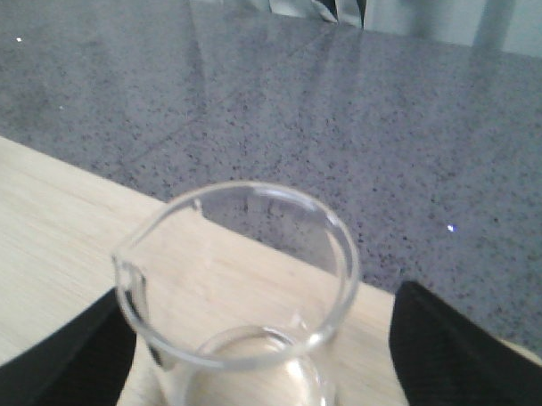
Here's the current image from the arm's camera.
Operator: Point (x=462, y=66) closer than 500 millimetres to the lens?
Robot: Yep
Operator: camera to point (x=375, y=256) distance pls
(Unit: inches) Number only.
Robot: 7.7
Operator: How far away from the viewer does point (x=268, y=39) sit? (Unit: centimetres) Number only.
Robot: 42.3
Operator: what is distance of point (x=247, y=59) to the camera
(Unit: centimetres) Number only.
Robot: 38.6
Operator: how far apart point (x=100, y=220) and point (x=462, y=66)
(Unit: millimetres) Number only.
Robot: 315
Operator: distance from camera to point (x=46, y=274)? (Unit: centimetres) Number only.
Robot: 16.6
